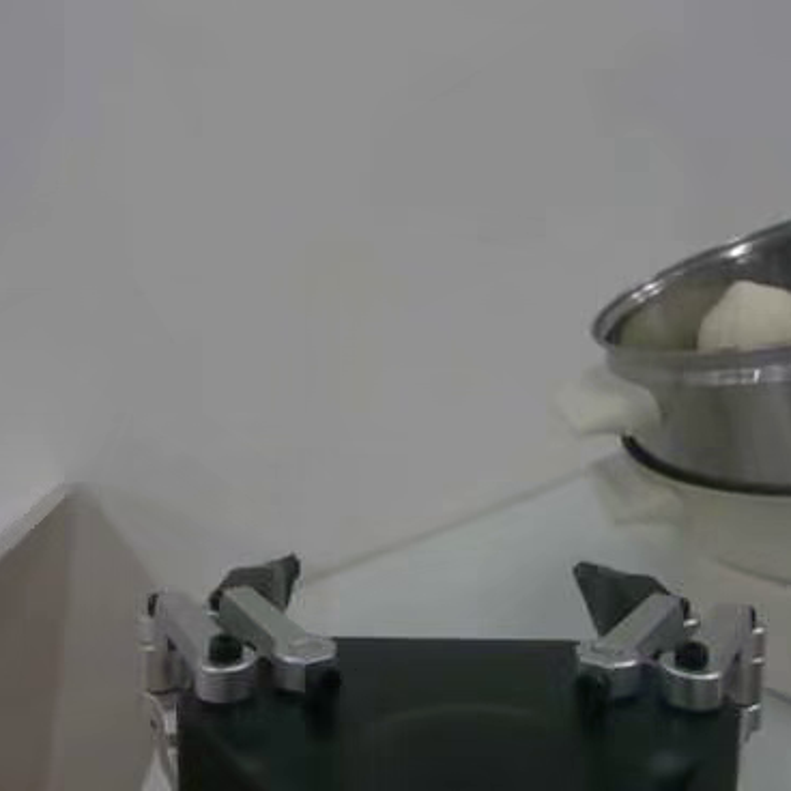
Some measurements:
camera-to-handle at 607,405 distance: 15.6 in
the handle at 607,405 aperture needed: 2.3 in
